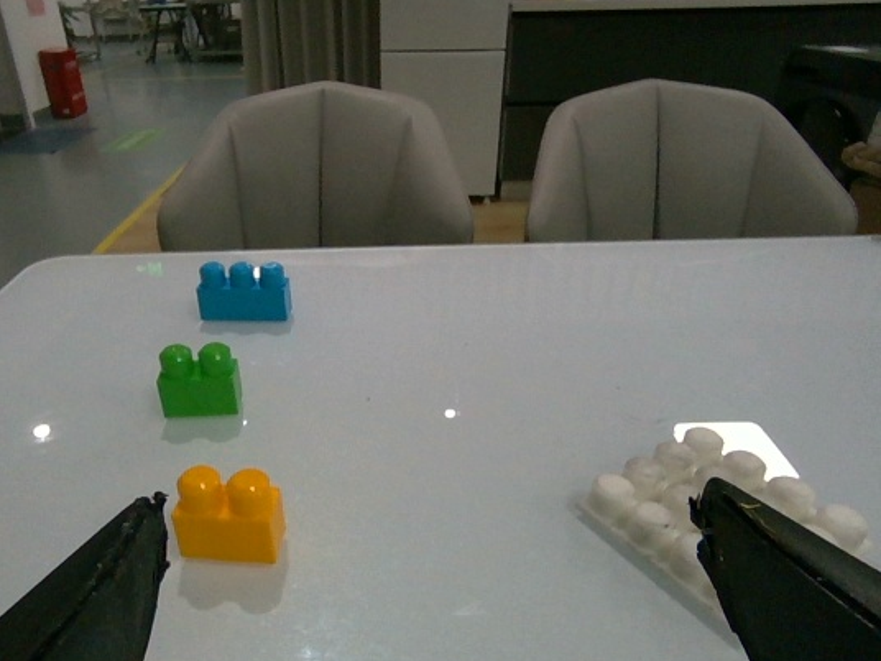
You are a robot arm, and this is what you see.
Question: How wide does the yellow block at [227, 513] measure?
Answer: Roughly 0.069 m

